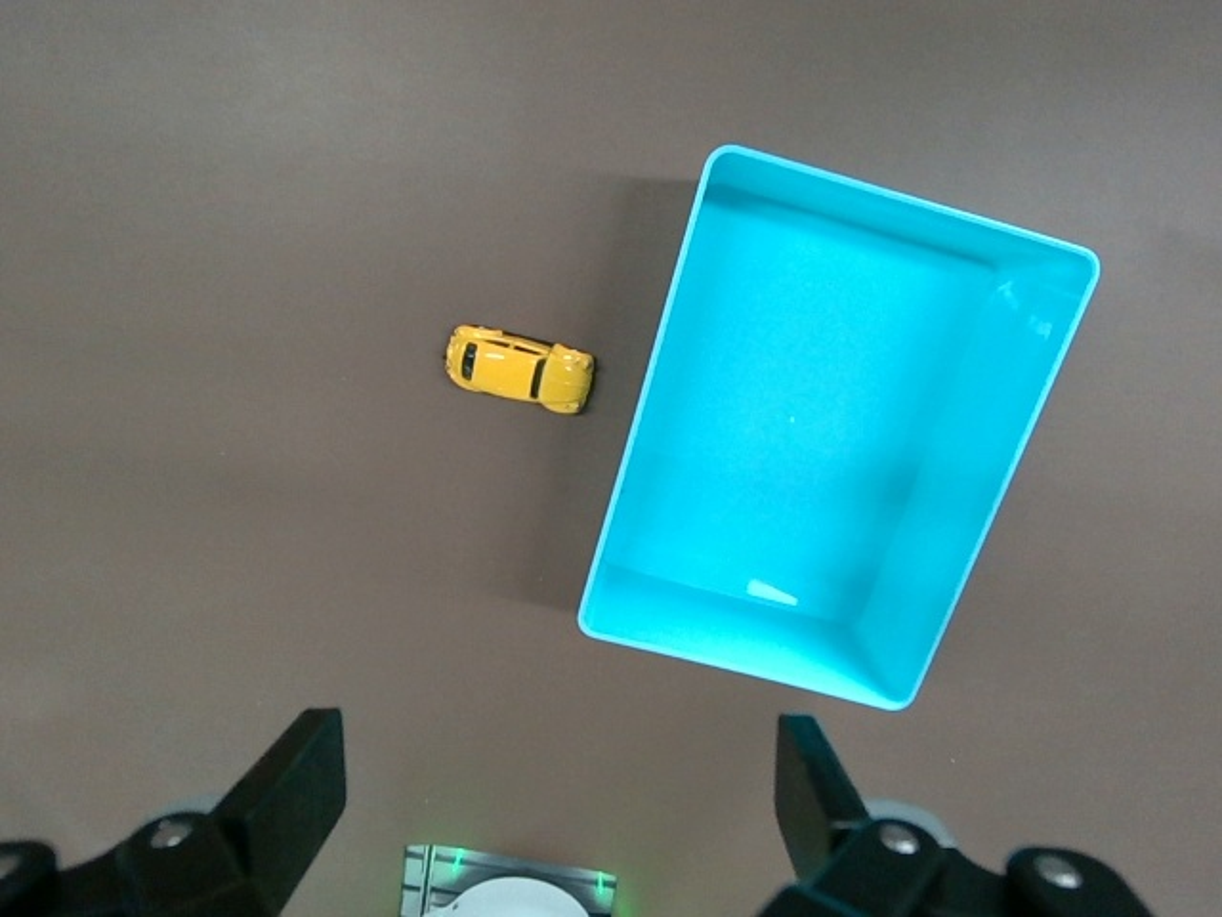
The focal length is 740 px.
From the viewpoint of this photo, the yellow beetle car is 52 centimeters away.
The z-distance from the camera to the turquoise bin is 54 centimeters.
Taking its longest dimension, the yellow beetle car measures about 11 centimeters.
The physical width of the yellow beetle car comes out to 4 centimeters.
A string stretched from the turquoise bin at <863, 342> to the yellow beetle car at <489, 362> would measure 27 centimeters.
